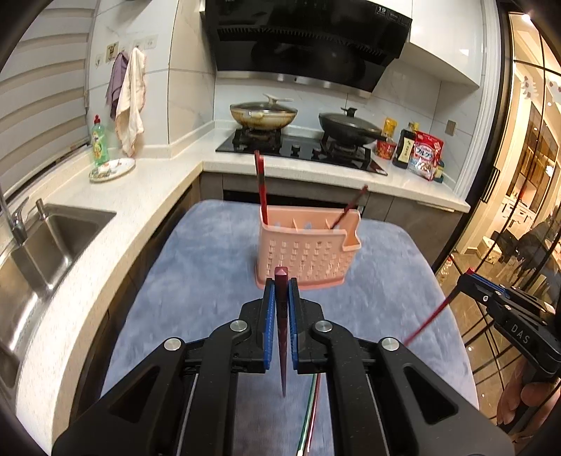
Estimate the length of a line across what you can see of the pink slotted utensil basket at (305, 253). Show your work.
Actual size ≈ 16.0 cm
Edges: (307, 289), (310, 207)
Apparent size = √((310 - 307)² + (289 - 207)²) = 82 px
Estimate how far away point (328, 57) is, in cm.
82.4
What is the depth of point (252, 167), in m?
0.760
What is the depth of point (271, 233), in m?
0.328
